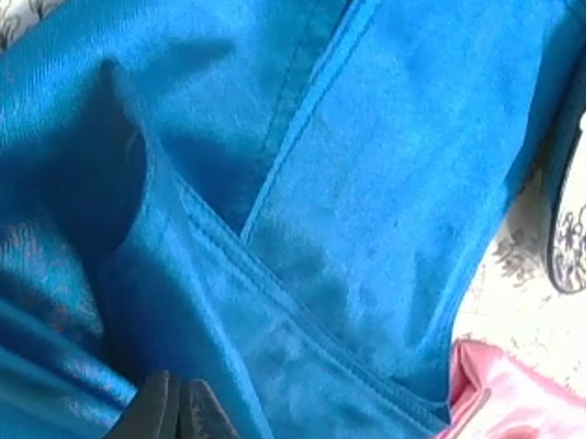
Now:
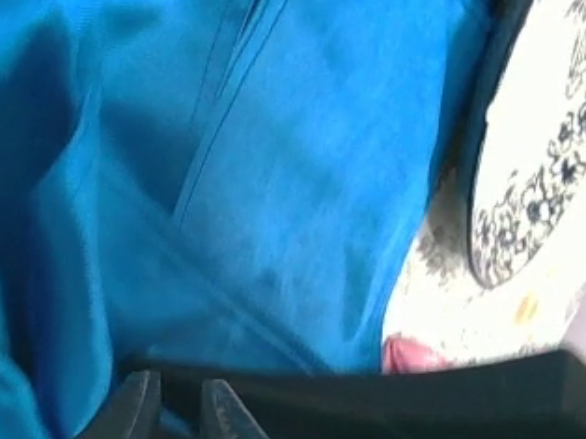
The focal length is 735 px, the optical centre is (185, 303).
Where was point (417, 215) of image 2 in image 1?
[495, 221]
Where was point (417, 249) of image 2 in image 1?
[493, 253]
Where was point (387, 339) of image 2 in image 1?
[455, 341]
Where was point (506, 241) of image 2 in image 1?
out of view
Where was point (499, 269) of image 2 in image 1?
[581, 273]
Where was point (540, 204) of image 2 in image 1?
out of view
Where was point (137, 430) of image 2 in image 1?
on the gripper
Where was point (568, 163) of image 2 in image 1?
out of view
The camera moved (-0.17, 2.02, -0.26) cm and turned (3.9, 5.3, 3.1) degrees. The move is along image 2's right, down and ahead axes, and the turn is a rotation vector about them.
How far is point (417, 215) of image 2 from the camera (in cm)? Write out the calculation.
Match in image 1: (495, 221)
Lens distortion: small
Without the rotation = (495, 221) rotated by (-3.9, -5.3, -3.1) degrees = (413, 259)
Disparity in y = 259 − 215 = 44 px
Pixels from centre = 259 − 303 = -44 px
Depth = (focal length × move down − pixels from centre × move ahead) / disparity = (735 × 2.02 − (-44) × (-0.26)) / 44 = (1484.7 − 11.44) / 44 = 1473.26 / 44 = 33.5 cm
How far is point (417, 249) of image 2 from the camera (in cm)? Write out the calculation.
Match in image 1: (493, 253)
Lens distortion: small
Without the rotation = (493, 253) rotated by (-3.9, -5.3, -3.1) degrees = (413, 290)
Disparity in y = 290 − 249 = 41 px
Pixels from centre = 290 − 303 = -13 px
Depth = (focal length × move down − pixels from centre × move ahead) / disparity = (735 × 2.02 − (-13) × (-0.26)) / 41 = (1484.7 − 3.38) / 41 = 1481.32 / 41 = 36.1 cm
